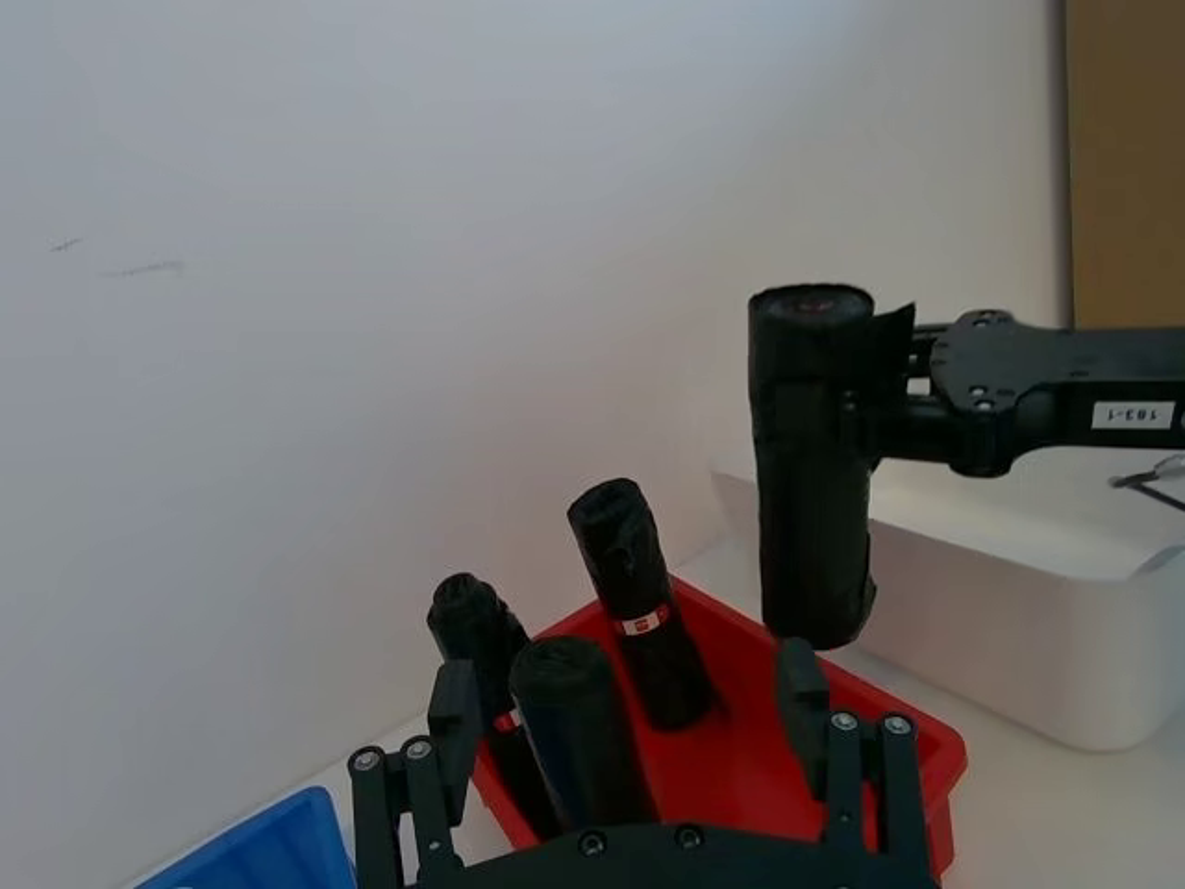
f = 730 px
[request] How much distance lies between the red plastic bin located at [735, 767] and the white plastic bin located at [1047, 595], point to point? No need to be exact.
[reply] 195 millimeters.
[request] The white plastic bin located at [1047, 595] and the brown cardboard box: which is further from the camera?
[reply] The brown cardboard box.
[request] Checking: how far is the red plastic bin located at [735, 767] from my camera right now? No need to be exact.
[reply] 419 millimeters.
